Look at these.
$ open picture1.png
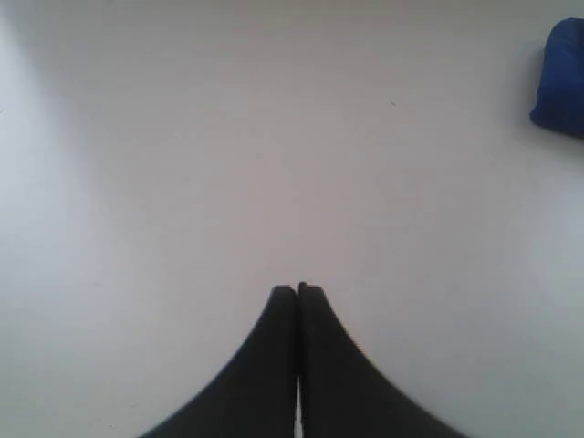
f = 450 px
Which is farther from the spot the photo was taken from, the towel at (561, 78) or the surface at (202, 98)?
The surface at (202, 98).
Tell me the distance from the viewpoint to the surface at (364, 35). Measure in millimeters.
499mm.
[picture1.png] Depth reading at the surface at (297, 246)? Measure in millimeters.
292mm.
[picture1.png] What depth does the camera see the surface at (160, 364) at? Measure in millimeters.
239mm.
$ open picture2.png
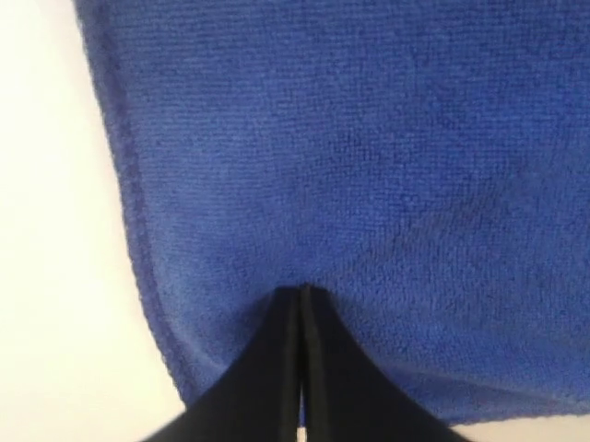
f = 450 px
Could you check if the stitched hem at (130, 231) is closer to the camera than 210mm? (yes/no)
Yes.
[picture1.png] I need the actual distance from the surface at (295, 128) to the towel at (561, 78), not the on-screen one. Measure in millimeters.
208mm.
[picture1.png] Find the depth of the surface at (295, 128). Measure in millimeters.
386mm.
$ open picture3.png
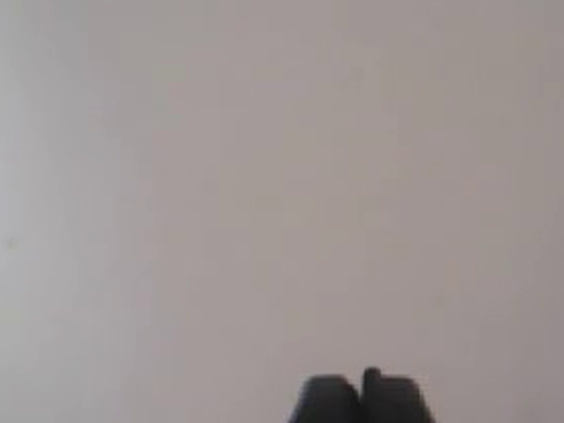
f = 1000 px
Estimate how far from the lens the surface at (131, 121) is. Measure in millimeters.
314mm.
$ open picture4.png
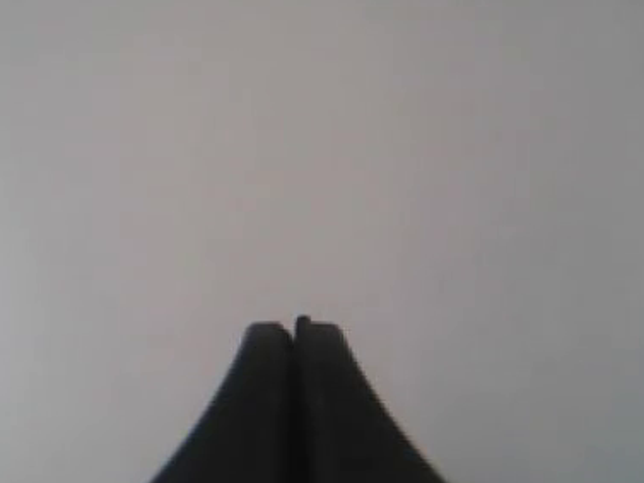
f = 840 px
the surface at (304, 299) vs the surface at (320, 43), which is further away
The surface at (320, 43).
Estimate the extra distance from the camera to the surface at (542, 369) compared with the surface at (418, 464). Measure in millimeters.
178mm.
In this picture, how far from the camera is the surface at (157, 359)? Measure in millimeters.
266mm.
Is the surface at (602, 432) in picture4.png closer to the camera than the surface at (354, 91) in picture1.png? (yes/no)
Yes.
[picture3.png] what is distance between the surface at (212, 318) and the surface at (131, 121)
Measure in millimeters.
81mm.
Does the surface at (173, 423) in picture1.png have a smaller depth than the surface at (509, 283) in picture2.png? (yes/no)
Yes.
